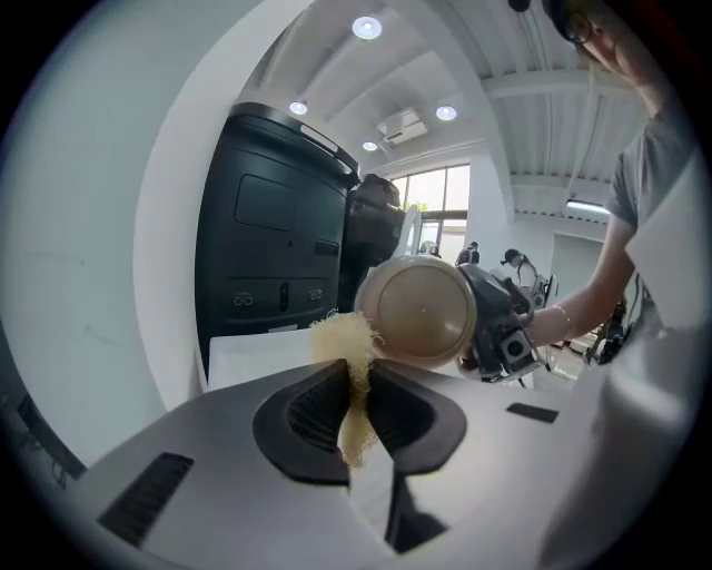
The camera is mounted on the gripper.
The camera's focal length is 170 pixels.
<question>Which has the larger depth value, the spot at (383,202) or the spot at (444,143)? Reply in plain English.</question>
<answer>The more distant is the spot at (444,143).</answer>
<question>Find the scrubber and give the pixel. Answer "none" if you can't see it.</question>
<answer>(343,343)</answer>
